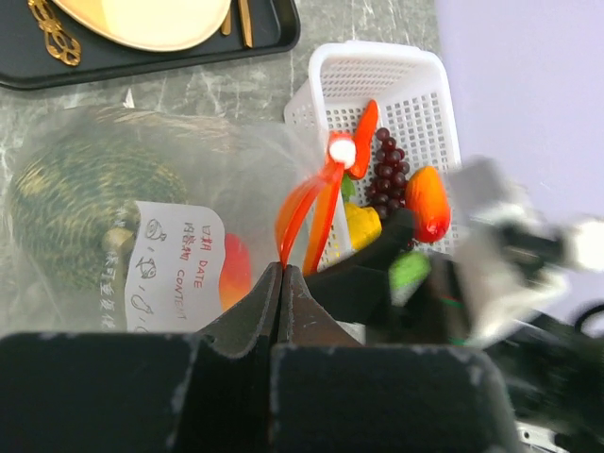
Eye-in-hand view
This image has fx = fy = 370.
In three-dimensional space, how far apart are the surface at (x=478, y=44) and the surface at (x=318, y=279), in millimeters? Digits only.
686
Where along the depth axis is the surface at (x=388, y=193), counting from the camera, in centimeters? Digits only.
53.3
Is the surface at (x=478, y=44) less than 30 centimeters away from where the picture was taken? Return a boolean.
False
